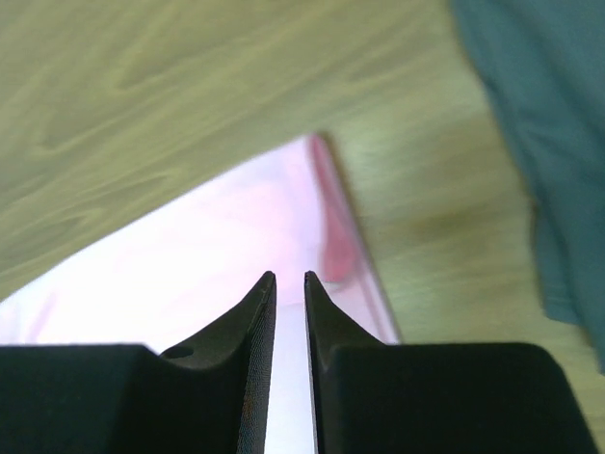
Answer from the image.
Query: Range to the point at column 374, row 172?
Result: The point at column 374, row 172 sits about 19.9 cm away.
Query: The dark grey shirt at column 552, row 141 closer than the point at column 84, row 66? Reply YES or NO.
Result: YES.
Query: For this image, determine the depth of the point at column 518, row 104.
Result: 14.7 cm.
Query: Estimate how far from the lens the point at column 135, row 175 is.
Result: About 27.8 cm.
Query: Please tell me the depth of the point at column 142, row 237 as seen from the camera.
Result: It's roughly 28.5 cm from the lens.
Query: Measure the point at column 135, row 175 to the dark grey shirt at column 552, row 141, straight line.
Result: Straight line: 25.7 cm.
